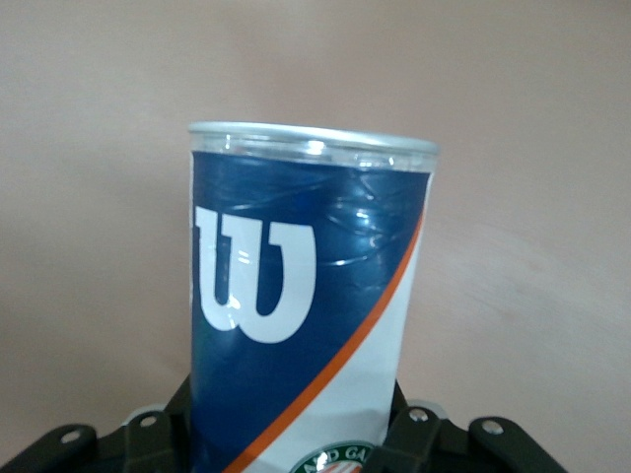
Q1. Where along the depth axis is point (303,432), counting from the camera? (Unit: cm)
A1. approx. 9.2 centimetres

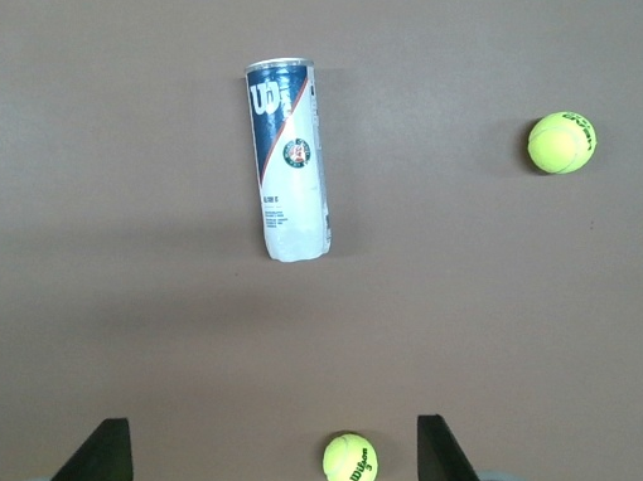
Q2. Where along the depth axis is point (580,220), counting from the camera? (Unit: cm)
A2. approx. 59.3 centimetres

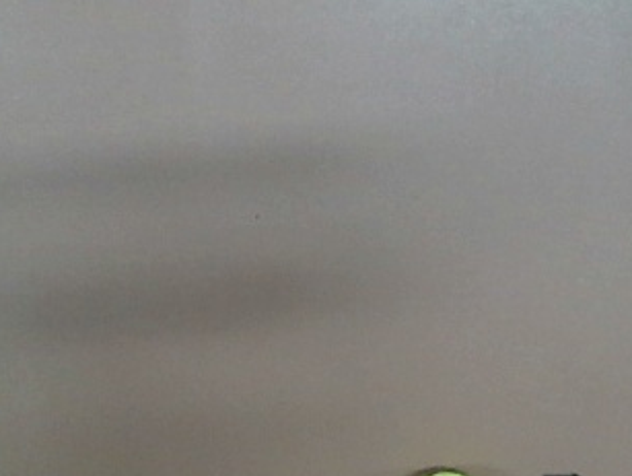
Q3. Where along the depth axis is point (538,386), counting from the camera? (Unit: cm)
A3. approx. 62.7 centimetres

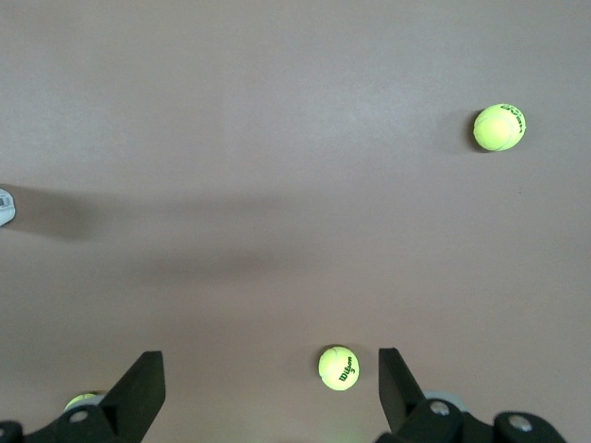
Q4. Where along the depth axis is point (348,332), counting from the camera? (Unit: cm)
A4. approx. 64.0 centimetres

